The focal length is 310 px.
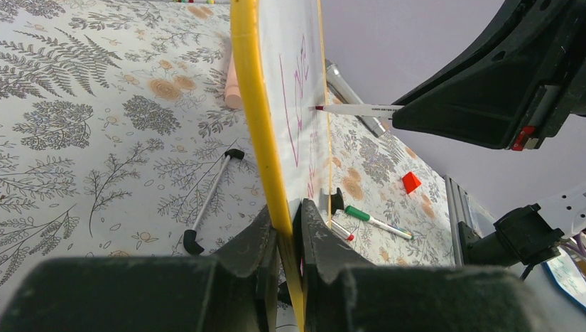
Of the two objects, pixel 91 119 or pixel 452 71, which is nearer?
pixel 452 71

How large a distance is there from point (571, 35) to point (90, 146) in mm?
366

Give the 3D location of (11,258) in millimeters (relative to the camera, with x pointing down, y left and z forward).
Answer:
(59, 181, 193)

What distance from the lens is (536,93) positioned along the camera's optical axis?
0.643 feet

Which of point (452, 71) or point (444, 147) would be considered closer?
point (452, 71)

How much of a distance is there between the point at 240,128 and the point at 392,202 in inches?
12.01

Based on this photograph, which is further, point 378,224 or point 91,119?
point 378,224

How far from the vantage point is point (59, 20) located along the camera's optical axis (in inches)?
14.11

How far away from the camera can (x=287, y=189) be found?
0.109 meters

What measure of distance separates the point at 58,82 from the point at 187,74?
6.61 inches

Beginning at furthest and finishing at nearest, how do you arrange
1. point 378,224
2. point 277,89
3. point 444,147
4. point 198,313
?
point 444,147 > point 378,224 > point 277,89 > point 198,313

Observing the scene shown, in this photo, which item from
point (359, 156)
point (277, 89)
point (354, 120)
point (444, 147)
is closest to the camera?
point (277, 89)

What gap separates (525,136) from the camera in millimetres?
213

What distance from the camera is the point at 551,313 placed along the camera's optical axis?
62.4cm

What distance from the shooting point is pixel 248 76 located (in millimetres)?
76

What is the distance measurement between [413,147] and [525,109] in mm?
668

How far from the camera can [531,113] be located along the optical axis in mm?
204

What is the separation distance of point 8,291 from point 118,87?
233mm

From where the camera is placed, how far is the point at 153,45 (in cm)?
43.8

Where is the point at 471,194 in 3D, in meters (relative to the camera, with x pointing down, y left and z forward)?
(0.080, -0.504, 0.853)

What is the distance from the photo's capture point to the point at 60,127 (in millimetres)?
271

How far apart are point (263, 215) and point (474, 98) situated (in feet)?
0.600

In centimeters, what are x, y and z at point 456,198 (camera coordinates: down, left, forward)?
(8.3, -41.5, 76.9)
